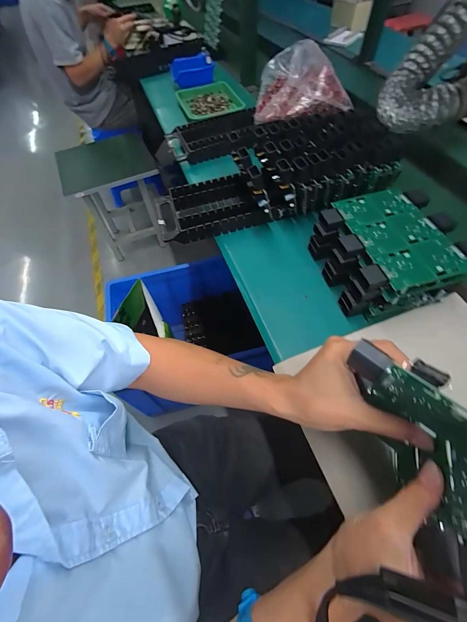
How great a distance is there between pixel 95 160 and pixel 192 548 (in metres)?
1.427

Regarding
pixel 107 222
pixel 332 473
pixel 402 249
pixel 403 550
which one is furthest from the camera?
pixel 107 222

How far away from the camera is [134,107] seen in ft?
4.677

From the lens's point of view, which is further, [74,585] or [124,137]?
[124,137]

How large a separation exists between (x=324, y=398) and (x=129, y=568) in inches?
10.26

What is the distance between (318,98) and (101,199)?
1.265 meters

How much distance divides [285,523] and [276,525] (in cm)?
2.3

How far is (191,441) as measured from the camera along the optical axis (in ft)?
1.715

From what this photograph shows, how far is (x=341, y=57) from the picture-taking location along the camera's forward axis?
101.2 cm

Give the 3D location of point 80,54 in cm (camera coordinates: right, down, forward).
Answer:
(-66.4, -111.6, 119.5)

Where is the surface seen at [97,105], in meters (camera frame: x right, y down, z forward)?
(-0.698, -1.056, 1.413)

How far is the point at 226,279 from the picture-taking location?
3.655 feet

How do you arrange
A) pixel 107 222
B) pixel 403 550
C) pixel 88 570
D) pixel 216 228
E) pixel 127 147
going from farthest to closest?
pixel 107 222 > pixel 127 147 > pixel 216 228 > pixel 88 570 > pixel 403 550

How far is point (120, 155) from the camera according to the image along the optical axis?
1.226 m

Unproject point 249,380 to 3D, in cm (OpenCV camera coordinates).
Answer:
(1.8, 7.9, 30.9)

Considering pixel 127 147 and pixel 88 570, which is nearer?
pixel 88 570

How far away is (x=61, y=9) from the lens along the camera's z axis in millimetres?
1074

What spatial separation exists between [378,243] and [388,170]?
0.189 m

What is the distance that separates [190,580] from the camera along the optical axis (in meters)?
0.321

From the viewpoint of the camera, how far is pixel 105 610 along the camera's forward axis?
0.754ft

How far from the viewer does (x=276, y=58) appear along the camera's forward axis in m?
0.674

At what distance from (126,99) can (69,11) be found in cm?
34.2

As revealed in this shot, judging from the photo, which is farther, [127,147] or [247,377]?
[127,147]
